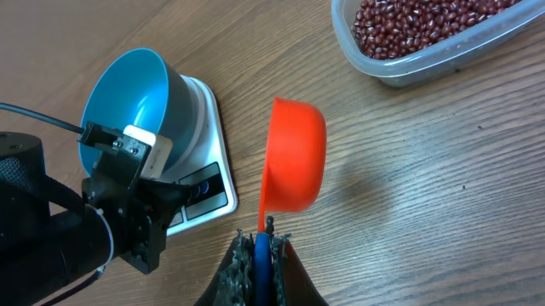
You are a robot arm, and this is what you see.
Prompt: Who's closer to the camera, the point at (248, 287) or the point at (50, 70)? Reply in plain English.
Response: It's the point at (248, 287).

Prompt: Who's closer to the camera, the point at (313, 56) or the point at (542, 169)? Reply in plain English.
Response: It's the point at (542, 169).

Prompt: Who's closer to the camera, the point at (287, 289) or the point at (197, 64)? Reply in plain English.
Response: It's the point at (287, 289).

Prompt: Tell me the distance between the point at (542, 169) and the point at (313, 56). Reply in plain English.
Response: I'd say 24 centimetres.

Prompt: What depth does the camera see the point at (410, 25) at? Reply in plain English.
Response: Roughly 24 centimetres.

Prompt: Let me check the distance from the point at (248, 287) to the point at (197, 64). Reply in plain English.
Response: Just about 43 centimetres.

